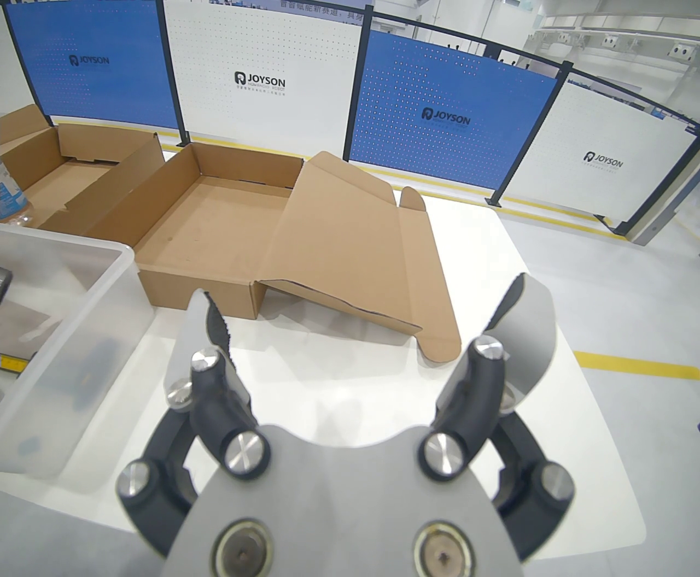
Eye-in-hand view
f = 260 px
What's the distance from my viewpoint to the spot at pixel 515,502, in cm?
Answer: roughly 6.1 centimeters
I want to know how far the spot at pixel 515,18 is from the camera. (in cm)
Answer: roughly 205.8 centimeters
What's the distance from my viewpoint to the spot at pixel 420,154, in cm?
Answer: roughly 225.4 centimeters
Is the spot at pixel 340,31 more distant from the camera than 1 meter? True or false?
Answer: true
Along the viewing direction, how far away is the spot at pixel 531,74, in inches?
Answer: roughly 68.5 inches
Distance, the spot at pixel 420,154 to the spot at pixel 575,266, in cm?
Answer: roughly 149.7 centimeters
